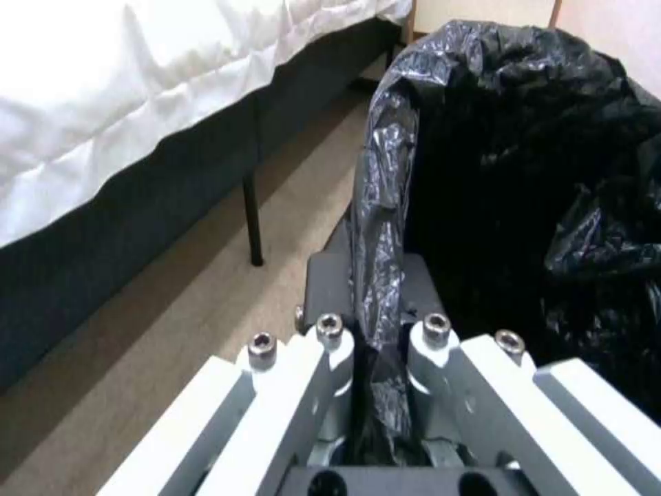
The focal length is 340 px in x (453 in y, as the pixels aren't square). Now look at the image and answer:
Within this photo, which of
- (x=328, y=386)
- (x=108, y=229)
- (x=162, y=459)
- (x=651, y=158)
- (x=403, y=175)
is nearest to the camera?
(x=162, y=459)

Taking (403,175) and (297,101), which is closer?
(403,175)

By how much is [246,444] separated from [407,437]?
45 mm

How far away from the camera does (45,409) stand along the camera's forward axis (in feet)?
1.73

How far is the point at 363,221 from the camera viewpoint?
109 mm

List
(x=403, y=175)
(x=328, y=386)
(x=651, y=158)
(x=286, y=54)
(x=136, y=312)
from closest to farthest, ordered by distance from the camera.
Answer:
(x=328, y=386), (x=403, y=175), (x=651, y=158), (x=286, y=54), (x=136, y=312)

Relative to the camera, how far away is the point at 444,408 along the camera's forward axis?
87mm

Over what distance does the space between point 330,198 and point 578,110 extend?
802mm

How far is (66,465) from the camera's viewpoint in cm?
47.5

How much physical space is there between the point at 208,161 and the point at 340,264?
452mm

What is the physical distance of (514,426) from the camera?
64 millimetres

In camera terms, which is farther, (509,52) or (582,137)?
(582,137)

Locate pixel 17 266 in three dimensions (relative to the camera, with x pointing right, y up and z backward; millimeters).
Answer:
(-289, -14, -307)

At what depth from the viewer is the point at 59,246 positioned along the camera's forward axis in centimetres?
33.8

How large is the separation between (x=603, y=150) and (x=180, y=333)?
2.118 ft

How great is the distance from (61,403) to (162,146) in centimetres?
37.4

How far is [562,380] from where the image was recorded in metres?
0.07

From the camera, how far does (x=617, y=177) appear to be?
0.17 metres

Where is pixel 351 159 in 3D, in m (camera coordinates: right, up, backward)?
(0.071, 0.214, -1.107)

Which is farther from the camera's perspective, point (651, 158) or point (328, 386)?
point (651, 158)

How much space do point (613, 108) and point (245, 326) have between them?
59.7cm

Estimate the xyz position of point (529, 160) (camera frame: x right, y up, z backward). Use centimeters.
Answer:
(10.6, 3.4, -17.7)

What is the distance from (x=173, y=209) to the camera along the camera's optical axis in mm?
473
